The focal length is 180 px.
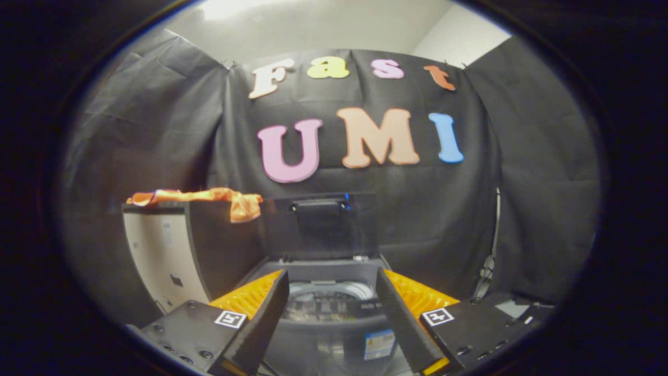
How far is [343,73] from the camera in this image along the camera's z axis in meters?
0.770

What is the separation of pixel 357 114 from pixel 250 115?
20.54 inches

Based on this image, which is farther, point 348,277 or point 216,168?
point 216,168

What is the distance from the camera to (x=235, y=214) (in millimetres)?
394

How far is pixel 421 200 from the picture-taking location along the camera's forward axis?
715 millimetres

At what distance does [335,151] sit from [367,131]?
161 mm

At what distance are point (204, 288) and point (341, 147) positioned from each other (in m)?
0.700

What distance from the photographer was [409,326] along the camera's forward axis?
58 millimetres

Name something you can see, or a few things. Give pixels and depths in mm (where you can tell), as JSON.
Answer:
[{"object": "cable", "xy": [486, 277]}, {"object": "tall cabinet", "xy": [158, 254]}, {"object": "orange garment", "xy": [197, 199], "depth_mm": 278}, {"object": "dark top-loading washing machine", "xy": [332, 327], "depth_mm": 226}, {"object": "pale floor strip", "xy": [512, 307]}]

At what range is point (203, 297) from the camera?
0.242 m

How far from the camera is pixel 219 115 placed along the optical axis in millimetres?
764

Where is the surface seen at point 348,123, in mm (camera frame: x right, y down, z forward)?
(57, -304, 718)

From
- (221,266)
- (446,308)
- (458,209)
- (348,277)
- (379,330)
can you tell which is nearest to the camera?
(446,308)

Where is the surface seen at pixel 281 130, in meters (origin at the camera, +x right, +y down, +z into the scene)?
(-0.232, -0.298, 0.762)

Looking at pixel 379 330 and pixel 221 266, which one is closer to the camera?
pixel 379 330

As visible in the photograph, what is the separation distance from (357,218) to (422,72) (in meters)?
1.010

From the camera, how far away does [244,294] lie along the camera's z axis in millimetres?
90

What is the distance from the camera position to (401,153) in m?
0.721
